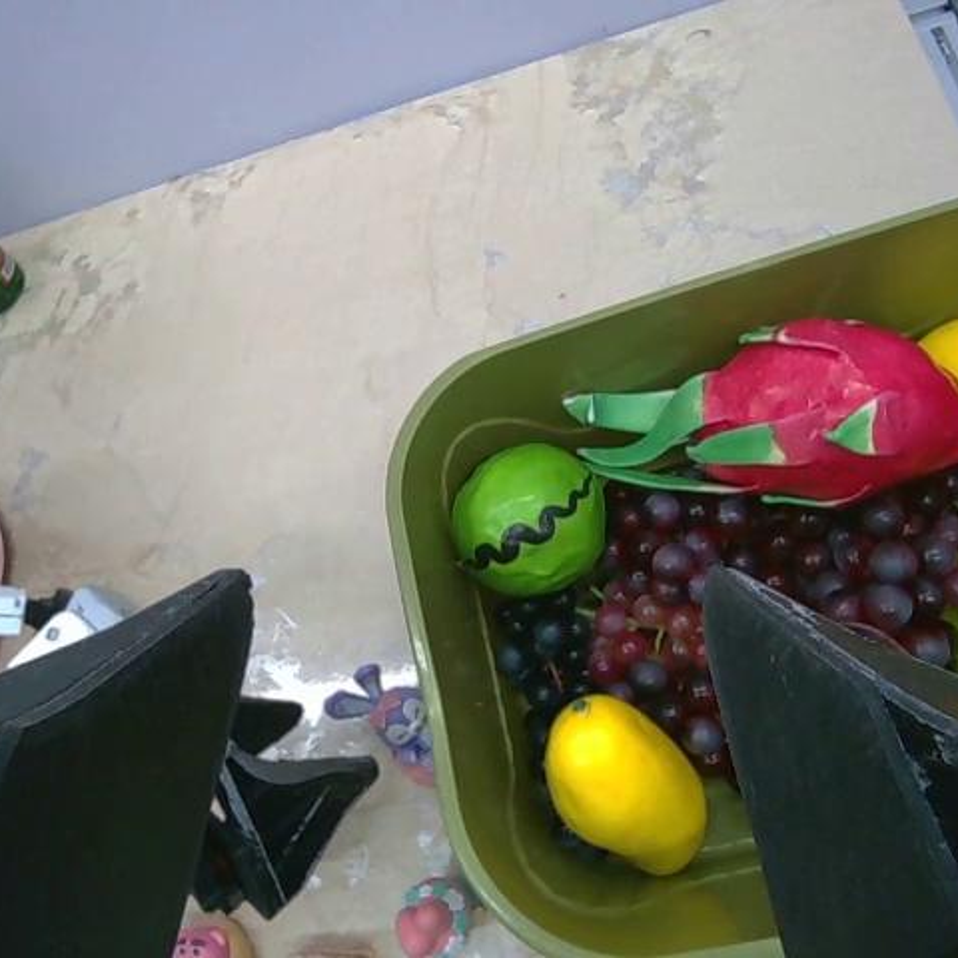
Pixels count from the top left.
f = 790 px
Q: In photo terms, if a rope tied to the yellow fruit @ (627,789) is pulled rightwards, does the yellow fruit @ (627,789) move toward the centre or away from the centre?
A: away from the centre
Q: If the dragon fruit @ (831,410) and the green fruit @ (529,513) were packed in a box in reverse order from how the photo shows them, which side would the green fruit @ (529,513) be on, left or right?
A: right
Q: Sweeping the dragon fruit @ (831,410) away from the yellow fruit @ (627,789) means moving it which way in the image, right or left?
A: right
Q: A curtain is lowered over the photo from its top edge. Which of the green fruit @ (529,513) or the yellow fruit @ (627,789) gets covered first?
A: the green fruit
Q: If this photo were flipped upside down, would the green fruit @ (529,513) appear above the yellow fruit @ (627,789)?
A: no
